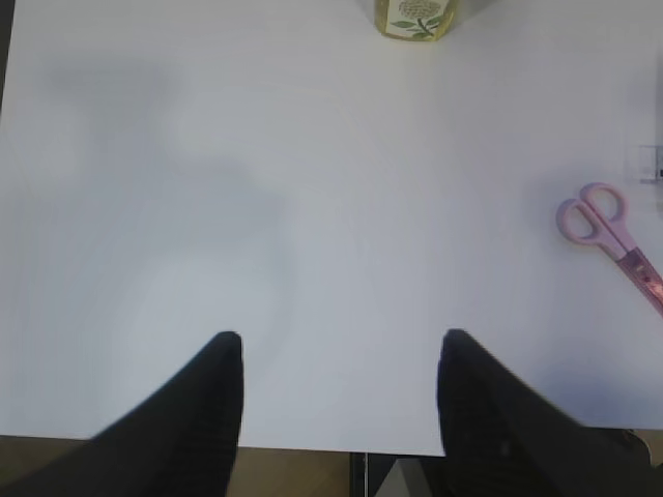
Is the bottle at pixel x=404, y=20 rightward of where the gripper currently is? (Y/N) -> Y
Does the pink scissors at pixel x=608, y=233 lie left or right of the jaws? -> right
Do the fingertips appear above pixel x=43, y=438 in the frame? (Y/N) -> Y
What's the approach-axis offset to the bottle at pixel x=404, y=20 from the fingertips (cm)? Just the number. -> 30.2
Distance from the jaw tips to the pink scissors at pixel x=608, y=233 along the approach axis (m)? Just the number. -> 0.257
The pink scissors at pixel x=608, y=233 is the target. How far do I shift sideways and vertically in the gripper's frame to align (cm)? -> 20.2 right, then 6.5 down
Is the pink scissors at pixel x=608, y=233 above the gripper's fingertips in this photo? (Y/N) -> Y
